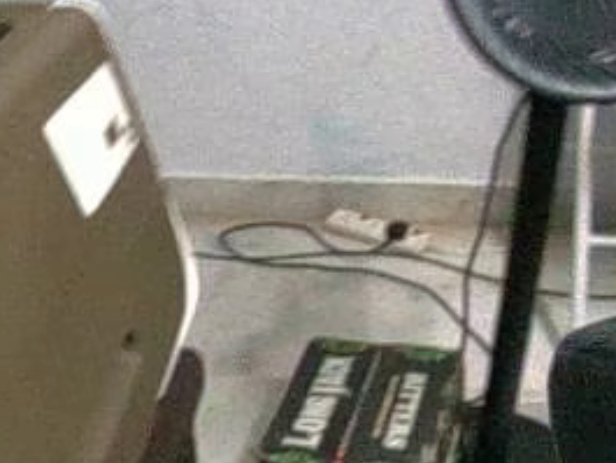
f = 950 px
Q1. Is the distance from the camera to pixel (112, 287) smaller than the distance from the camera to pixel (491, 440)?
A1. yep

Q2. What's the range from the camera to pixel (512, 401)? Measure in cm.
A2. around 105.0 cm

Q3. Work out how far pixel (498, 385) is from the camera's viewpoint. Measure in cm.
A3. around 104.0 cm

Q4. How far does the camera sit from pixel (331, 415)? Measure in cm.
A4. around 103.2 cm

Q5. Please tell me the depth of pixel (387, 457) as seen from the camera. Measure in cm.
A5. around 97.4 cm

